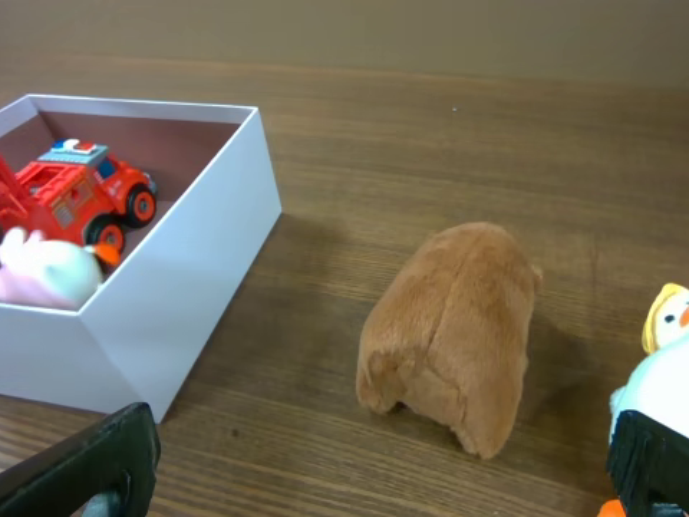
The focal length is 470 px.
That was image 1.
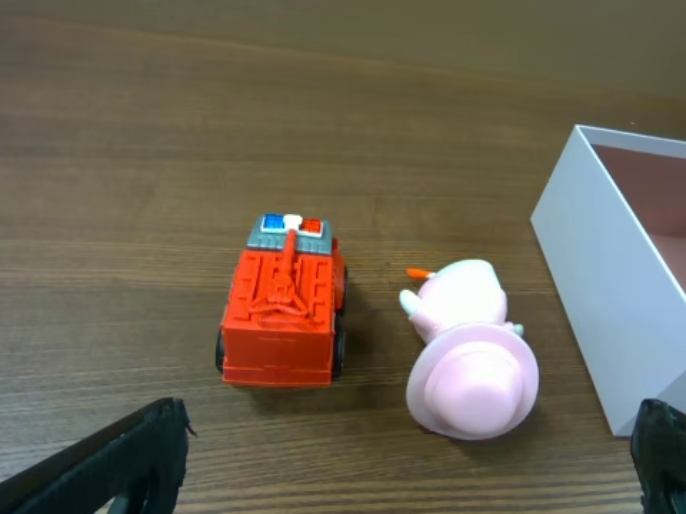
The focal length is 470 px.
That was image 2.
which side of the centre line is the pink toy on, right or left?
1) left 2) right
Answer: 2) right
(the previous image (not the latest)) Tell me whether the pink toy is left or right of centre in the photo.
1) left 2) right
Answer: 1) left
